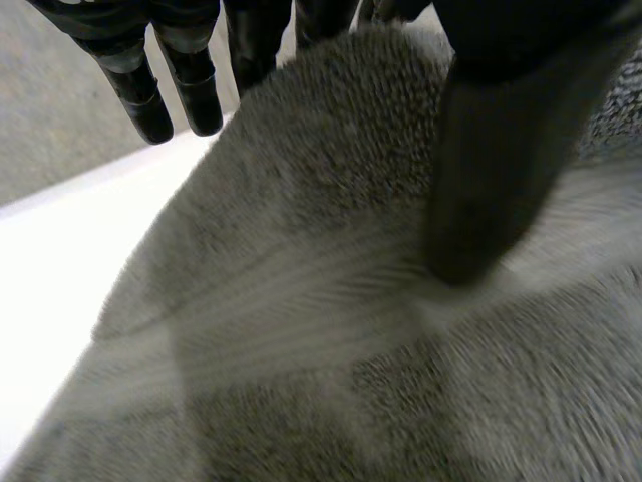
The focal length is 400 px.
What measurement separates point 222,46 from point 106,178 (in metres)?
0.287

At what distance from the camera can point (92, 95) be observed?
607 mm

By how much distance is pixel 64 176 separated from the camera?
0.629 meters

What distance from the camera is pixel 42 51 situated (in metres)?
0.563

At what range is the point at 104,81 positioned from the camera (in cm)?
60.6

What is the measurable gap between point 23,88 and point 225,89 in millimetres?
294

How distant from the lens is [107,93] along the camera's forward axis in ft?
2.017

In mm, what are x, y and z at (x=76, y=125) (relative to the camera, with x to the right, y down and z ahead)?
(-385, -188, 613)

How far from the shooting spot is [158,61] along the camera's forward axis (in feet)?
2.049

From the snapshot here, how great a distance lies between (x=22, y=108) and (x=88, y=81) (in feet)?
0.330

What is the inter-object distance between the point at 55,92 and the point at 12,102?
58 millimetres

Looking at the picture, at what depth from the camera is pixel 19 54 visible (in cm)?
55.4

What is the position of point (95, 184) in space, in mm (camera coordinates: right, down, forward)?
(-338, -90, 585)

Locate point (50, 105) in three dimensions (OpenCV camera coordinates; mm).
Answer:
(-411, -209, 590)

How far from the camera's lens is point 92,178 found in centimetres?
60.9

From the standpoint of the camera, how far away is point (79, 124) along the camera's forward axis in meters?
0.615
